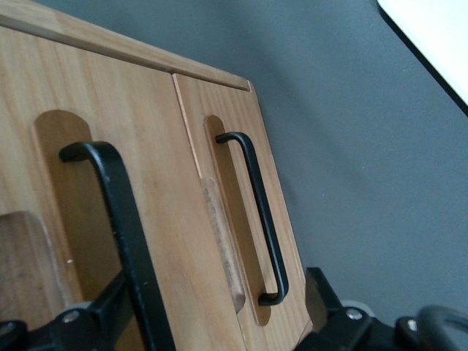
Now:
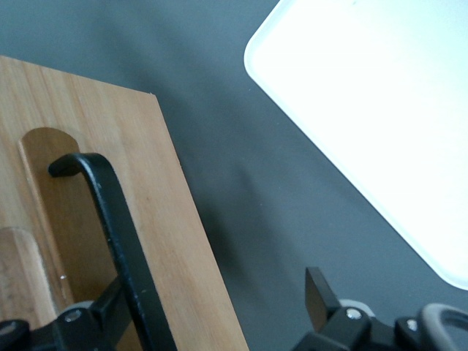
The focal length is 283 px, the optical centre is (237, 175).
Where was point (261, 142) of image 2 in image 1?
[381, 91]
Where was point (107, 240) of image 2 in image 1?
on the gripper
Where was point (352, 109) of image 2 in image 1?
out of view
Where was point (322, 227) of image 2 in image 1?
[448, 200]
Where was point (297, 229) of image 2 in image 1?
[411, 199]
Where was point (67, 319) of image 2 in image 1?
on the gripper
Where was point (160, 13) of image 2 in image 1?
out of view
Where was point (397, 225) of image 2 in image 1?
out of view
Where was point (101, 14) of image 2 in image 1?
out of view
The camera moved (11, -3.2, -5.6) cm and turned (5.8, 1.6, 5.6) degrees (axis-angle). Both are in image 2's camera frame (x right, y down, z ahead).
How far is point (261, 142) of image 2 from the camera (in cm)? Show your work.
In image 1: (381, 91)
Lens distortion: small
Without the rotation = (381, 91) rotated by (-5.8, -1.6, -5.6) degrees = (360, 110)
Parallax in x = 360 - 261 = 99 px
Pixels from centre = 360 - 237 = 123 px
Depth = (focal length * move right - pixels from centre * move ahead) / parallax = (283 * 11 - 123 * (-5.6)) / 99 = (3113 - (-688.8)) / 99 = 3801.8 / 99 = 38.4 cm
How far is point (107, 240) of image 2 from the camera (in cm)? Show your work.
In image 1: it moves with the camera, so can't triangulate
Depth by eye: about 11.9 cm
